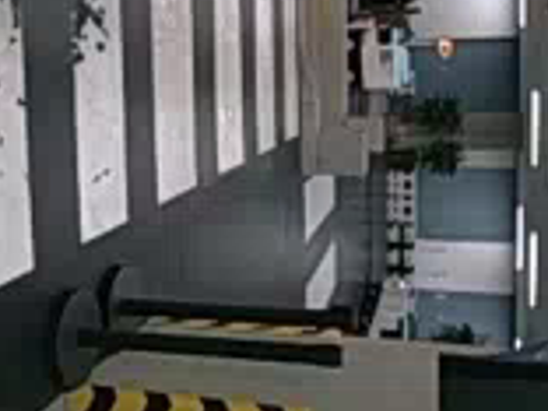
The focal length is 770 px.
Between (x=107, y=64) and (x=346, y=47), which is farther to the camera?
(x=346, y=47)

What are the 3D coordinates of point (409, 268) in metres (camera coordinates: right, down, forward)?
(2.466, 1.147, 14.810)

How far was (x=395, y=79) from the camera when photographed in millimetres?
9294

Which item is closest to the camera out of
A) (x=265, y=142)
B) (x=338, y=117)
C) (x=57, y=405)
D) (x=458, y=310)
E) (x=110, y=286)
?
(x=57, y=405)

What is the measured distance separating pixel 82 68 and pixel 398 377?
1.512m

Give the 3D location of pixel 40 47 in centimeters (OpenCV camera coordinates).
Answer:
(-71.6, -48.3, 224.1)

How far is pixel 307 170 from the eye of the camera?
675.0 cm

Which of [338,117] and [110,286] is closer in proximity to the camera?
[110,286]

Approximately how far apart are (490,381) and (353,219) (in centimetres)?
893.0

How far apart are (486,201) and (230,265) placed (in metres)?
10.695

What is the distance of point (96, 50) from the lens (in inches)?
103.63

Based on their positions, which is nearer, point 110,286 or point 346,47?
point 110,286

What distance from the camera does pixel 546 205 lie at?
440.95 inches

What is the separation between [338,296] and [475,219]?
234.55 inches

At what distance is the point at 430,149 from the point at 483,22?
243.5 centimetres

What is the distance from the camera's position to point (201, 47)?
12.601ft

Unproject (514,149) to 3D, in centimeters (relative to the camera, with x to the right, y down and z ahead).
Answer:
(422.0, -103.5, 1408.0)

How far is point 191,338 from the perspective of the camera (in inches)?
94.66

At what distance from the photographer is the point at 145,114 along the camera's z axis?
3111 mm

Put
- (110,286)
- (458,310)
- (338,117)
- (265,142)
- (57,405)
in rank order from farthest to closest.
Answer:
(458,310) > (338,117) > (265,142) > (110,286) > (57,405)

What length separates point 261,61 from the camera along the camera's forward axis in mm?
5147

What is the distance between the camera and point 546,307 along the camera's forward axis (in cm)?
1114.2

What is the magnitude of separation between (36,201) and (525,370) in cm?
142.6
